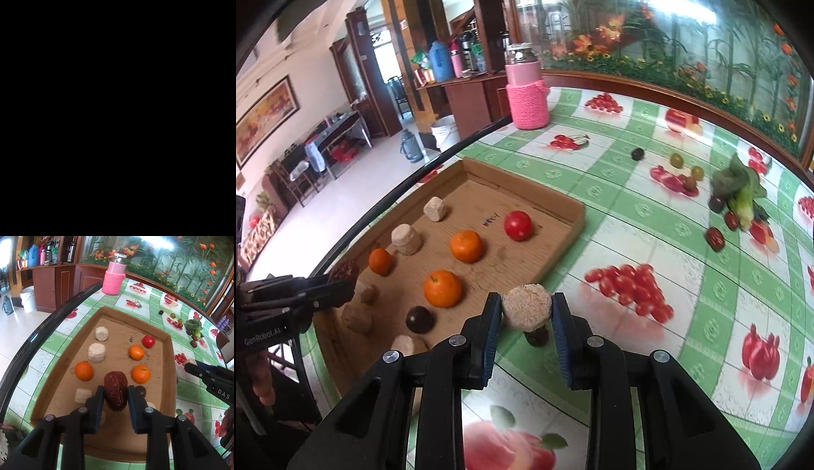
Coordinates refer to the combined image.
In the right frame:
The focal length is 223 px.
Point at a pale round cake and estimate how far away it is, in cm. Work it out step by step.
Pixel: (526, 307)
Edges: (527, 284), (527, 332)
Apparent size = 332 - 284 = 48 px
Physical size ≈ 2.5 cm
Depth = focal length * physical size / apparent size = 223 * 2.5 / 48 = 11.6 cm
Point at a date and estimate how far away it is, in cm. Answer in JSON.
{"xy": [344, 272], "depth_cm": 13.9}
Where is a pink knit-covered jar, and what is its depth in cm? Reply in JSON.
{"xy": [527, 96], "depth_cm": 35.3}
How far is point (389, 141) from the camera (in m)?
2.668
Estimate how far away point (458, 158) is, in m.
0.372
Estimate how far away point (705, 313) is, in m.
0.155
